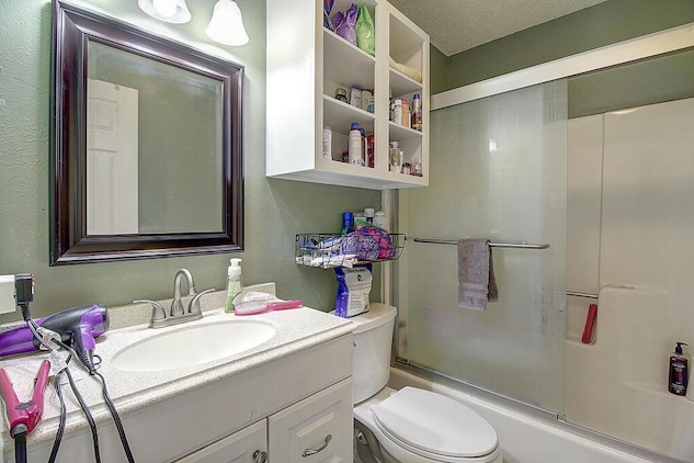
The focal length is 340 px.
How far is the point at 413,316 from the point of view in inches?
77.2

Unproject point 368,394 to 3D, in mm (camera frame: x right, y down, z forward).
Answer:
(93, 687, 1421)

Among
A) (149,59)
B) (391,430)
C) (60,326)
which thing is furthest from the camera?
(391,430)

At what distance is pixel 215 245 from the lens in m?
1.13

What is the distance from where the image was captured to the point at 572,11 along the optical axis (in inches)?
70.6

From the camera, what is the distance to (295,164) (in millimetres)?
1154

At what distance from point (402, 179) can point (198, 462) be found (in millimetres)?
1193

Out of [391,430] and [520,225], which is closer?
[391,430]

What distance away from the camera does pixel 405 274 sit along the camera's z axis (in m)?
1.96

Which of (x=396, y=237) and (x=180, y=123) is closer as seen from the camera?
(x=180, y=123)

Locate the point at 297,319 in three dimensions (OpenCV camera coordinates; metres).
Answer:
(-0.15, 0.26, 1.01)

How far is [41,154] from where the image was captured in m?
0.82

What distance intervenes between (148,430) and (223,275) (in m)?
0.61

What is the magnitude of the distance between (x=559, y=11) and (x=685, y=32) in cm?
75

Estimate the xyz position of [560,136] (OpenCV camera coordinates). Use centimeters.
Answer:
(97, -43, 152)

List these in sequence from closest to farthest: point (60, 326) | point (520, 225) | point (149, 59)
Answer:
point (60, 326)
point (149, 59)
point (520, 225)

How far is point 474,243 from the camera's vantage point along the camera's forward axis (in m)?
1.70

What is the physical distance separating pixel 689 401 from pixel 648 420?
21 centimetres

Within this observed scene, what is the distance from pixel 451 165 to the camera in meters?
1.82

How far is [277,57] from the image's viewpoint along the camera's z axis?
1.21m

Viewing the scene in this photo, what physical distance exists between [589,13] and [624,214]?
3.57ft

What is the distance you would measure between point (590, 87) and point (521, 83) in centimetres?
56

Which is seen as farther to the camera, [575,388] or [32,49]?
[575,388]
